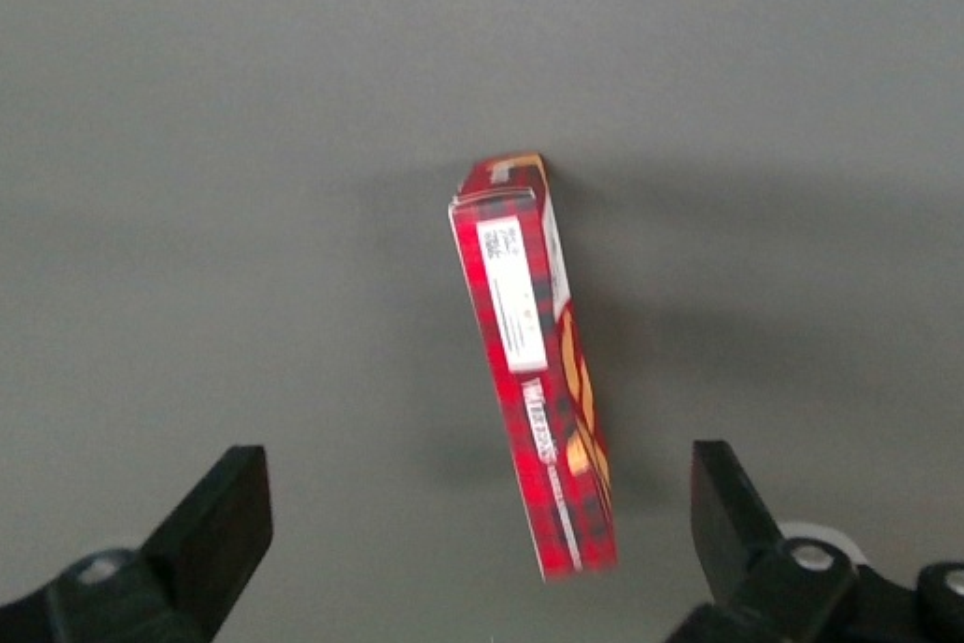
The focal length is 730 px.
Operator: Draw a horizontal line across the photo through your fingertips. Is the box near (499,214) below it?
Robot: No
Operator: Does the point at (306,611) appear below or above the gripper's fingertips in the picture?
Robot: Below
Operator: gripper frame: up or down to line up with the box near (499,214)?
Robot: Up
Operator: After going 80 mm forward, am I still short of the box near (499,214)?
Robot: Yes
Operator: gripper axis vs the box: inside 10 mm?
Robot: No
